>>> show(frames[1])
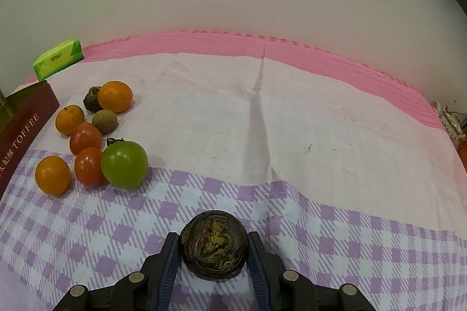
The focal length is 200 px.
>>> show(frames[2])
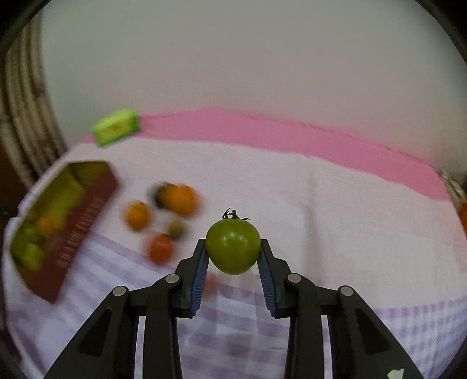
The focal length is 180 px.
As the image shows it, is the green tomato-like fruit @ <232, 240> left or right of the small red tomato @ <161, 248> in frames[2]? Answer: right
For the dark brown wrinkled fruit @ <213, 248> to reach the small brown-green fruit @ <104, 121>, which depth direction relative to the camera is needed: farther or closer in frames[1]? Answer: farther
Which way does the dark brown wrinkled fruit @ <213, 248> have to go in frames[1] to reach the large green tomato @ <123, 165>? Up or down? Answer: up
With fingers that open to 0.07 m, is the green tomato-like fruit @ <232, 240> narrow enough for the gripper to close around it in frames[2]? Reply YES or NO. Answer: YES
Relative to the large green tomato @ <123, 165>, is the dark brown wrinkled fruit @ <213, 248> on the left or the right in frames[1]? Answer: right
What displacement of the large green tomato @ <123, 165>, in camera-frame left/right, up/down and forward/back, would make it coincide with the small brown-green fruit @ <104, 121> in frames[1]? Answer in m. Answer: 0.05 m to the left, 0.05 m up, 0.05 m forward
